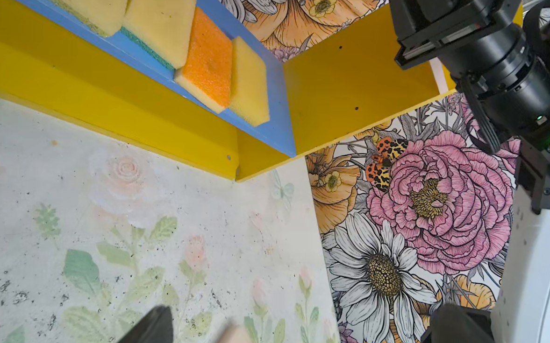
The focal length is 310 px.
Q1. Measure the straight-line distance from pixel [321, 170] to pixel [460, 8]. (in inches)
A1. Approximately 32.6 inches.

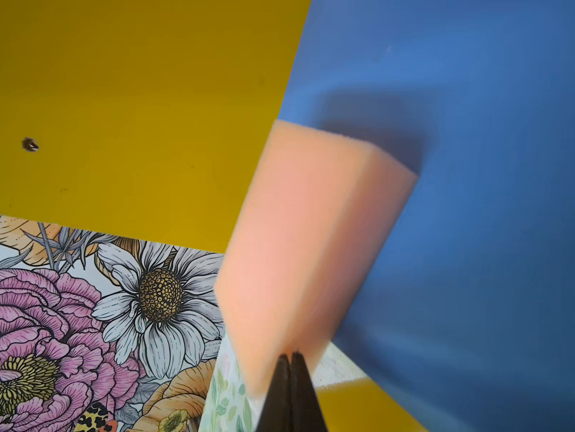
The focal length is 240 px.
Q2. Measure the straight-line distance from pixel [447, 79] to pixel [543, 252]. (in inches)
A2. Approximately 2.5 inches.

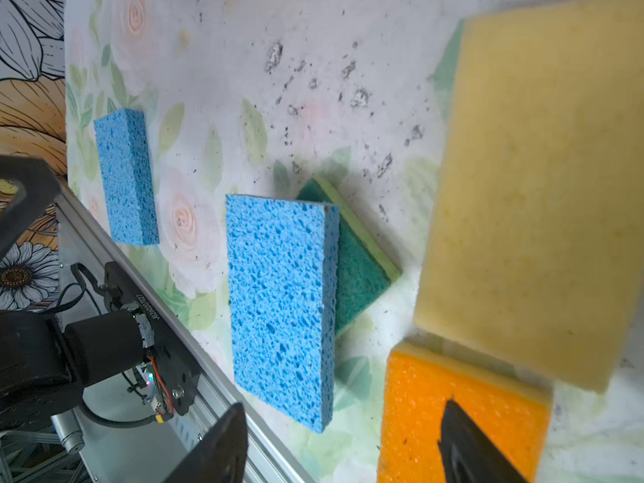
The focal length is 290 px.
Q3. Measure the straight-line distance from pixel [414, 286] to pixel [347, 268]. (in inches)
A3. Approximately 1.4 inches.

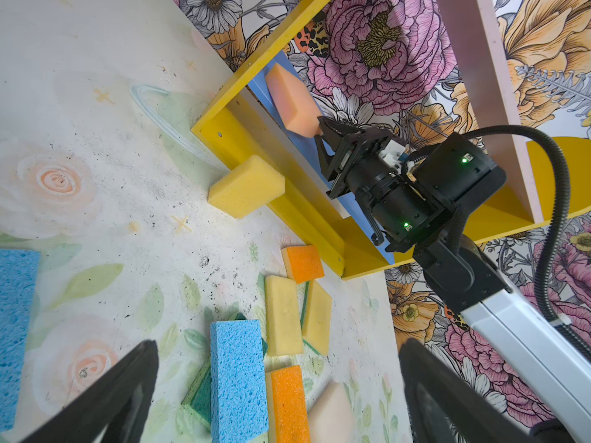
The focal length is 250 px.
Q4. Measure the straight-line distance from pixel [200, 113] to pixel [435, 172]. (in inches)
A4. Approximately 15.5 inches.

